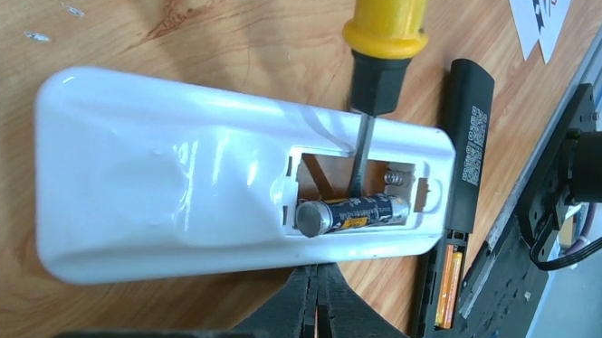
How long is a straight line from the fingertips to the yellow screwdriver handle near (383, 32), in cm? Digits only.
9.0
